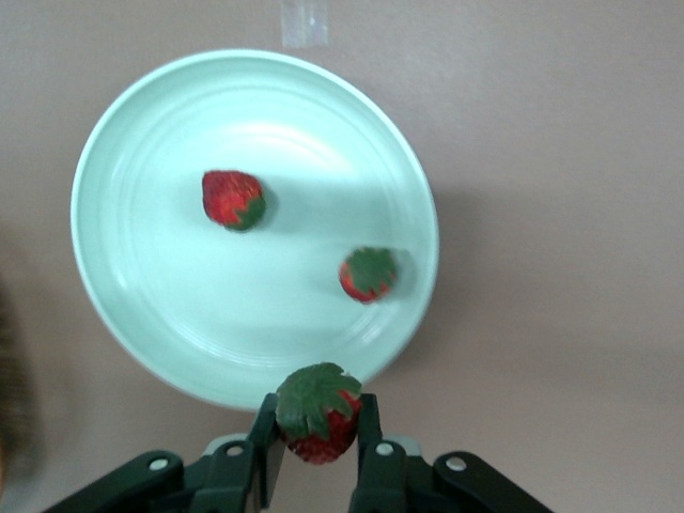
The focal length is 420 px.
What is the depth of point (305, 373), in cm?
15.0
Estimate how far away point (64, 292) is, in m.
0.27
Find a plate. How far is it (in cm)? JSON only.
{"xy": [118, 310], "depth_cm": 24.2}
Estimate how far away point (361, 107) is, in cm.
20.5
